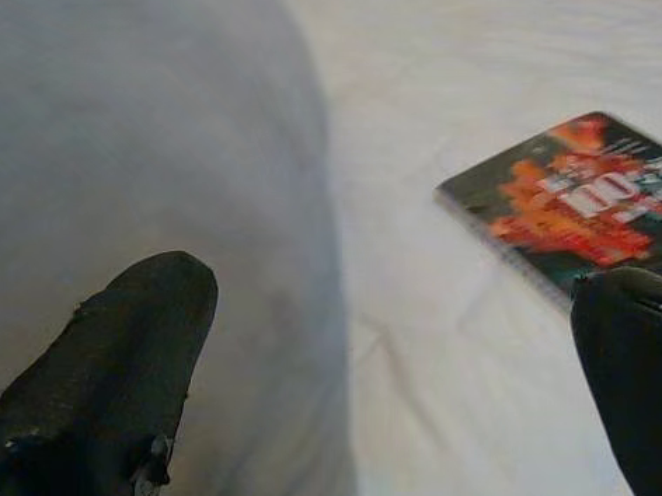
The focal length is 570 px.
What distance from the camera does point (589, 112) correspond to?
1.335 ft

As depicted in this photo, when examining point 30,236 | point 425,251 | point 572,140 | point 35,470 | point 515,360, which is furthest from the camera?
point 572,140

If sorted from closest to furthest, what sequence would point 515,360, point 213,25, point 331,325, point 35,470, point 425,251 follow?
1. point 35,470
2. point 331,325
3. point 213,25
4. point 515,360
5. point 425,251

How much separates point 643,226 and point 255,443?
0.866 ft

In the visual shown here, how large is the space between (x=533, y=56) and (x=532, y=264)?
276 mm

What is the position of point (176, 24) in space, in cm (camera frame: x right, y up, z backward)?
(-5.8, 8.4, -21.4)

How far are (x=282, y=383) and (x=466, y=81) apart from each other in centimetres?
37.9

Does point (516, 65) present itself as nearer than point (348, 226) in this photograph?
No

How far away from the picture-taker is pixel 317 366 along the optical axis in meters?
0.199

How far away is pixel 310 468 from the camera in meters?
0.200

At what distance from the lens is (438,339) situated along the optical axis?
0.299 metres

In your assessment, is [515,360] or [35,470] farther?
[515,360]

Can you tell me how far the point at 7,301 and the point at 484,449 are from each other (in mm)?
207

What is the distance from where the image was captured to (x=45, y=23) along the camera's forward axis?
173 mm

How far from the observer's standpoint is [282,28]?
1.028ft

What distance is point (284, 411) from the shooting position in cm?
18.7

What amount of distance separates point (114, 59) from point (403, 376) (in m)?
0.194

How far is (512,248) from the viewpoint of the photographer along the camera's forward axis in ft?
1.069

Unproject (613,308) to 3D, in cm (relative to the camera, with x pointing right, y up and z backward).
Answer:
(4.4, -1.0, -8.7)

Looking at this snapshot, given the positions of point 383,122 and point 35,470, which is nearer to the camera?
point 35,470

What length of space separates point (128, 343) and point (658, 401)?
0.070 metres

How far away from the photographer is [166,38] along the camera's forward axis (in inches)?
8.03

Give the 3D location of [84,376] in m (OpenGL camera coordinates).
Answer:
(-0.028, -0.015, -0.066)
